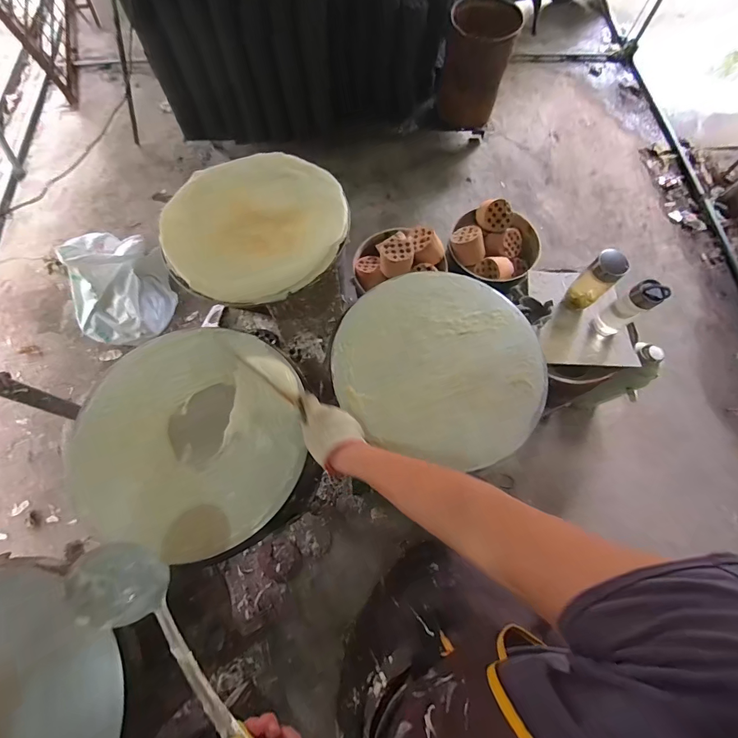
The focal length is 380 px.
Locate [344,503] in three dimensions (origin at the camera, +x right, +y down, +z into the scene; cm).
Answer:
(-9.1, 49.2, 137.8)

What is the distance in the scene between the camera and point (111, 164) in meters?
2.05

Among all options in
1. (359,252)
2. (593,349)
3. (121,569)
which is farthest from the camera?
(359,252)

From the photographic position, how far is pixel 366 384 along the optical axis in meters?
0.68

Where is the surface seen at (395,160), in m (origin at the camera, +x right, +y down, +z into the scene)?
(0.142, -1.135, 2.052)

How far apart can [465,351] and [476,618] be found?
0.41 metres

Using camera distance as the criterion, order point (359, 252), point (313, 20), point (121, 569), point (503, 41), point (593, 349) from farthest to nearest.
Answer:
1. point (503, 41)
2. point (313, 20)
3. point (359, 252)
4. point (593, 349)
5. point (121, 569)

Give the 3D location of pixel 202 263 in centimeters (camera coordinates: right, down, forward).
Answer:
(-32.7, -20.8, 74.3)

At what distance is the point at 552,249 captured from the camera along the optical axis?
72.32 inches

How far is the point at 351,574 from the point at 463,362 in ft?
3.35

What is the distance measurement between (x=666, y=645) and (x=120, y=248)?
1995 millimetres

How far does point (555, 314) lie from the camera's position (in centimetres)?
107.8

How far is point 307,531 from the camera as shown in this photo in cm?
135.8

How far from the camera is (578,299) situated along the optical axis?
1081 mm

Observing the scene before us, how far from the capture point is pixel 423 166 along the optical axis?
6.805ft

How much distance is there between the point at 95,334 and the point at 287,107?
4.244 feet

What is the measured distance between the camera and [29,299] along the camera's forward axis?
1716mm

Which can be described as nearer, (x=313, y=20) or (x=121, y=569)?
(x=121, y=569)

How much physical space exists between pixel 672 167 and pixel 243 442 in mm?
2763

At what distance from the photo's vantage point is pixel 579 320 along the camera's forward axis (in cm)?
109.3

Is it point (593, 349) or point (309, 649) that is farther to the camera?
point (309, 649)

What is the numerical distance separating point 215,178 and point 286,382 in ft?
1.67

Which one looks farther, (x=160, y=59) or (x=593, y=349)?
(x=160, y=59)
